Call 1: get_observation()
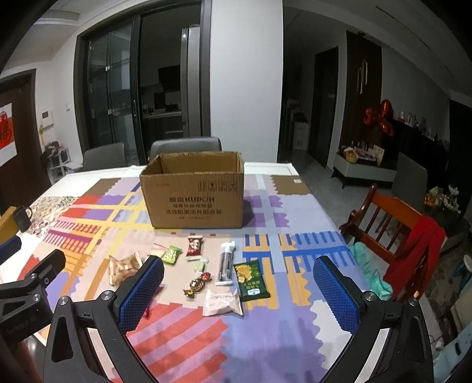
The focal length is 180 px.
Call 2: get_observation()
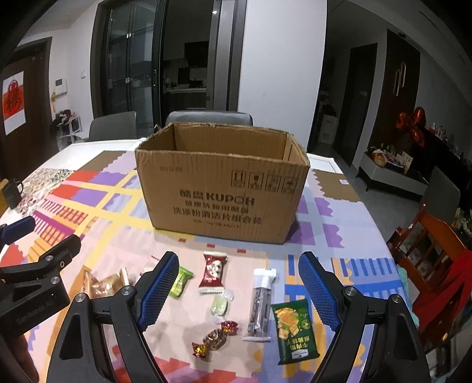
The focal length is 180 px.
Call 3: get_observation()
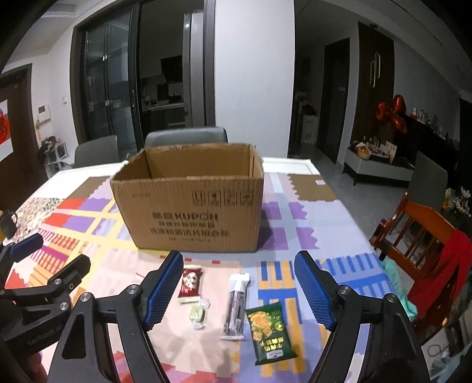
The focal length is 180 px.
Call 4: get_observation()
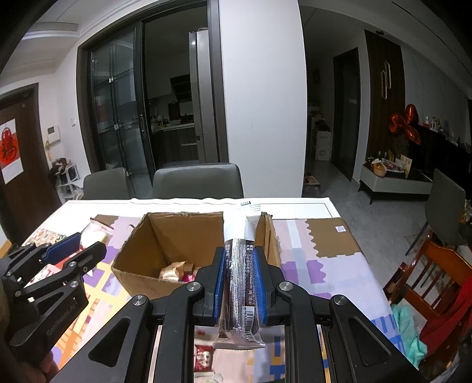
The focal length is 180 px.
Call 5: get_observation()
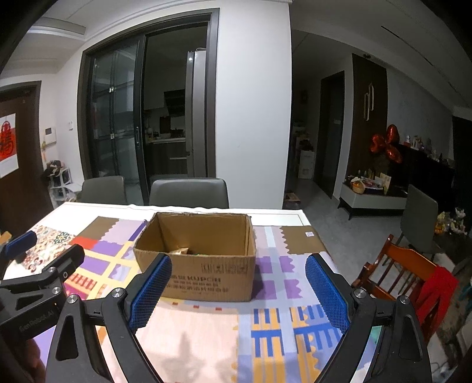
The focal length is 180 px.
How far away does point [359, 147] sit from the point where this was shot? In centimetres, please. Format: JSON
{"value_cm": 204.6}

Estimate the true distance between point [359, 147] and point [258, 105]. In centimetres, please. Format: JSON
{"value_cm": 170.4}

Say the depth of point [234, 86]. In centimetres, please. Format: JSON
{"value_cm": 120.0}

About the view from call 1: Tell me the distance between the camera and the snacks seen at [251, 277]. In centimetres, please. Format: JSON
{"value_cm": 32.0}

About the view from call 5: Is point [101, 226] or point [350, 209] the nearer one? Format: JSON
{"value": "point [101, 226]"}

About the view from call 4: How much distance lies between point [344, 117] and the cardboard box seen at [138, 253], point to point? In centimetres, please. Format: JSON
{"value_cm": 333.4}

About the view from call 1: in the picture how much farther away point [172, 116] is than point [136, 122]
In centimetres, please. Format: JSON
{"value_cm": 166.4}

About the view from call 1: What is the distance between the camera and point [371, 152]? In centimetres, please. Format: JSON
{"value_cm": 207.9}

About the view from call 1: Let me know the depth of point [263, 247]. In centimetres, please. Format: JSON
{"value_cm": 39.9}

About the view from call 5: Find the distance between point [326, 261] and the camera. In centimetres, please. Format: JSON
{"value_cm": 48.3}

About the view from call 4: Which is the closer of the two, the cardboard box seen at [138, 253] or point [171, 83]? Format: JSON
{"value": "cardboard box seen at [138, 253]"}

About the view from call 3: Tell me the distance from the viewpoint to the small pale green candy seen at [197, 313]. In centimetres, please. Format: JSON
{"value_cm": 21.6}

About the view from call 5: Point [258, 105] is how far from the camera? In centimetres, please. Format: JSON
{"value_cm": 127.0}

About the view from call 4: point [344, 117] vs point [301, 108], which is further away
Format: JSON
{"value": "point [344, 117]"}

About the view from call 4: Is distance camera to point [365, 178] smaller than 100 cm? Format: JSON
{"value": false}

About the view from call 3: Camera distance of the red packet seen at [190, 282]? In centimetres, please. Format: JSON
{"value_cm": 24.6}

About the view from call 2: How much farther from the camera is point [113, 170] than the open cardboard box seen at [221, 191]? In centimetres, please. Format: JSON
{"value_cm": 23.3}

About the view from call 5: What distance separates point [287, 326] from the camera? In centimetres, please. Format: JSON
{"value_cm": 30.5}

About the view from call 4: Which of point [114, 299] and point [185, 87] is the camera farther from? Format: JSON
{"value": "point [185, 87]"}

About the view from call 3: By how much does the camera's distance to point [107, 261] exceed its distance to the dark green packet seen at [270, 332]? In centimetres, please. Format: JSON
{"value_cm": 9.0}

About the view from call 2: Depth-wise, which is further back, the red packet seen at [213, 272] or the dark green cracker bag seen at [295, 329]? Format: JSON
{"value": "red packet"}

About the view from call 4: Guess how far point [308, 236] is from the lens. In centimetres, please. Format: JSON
{"value_cm": 46.5}

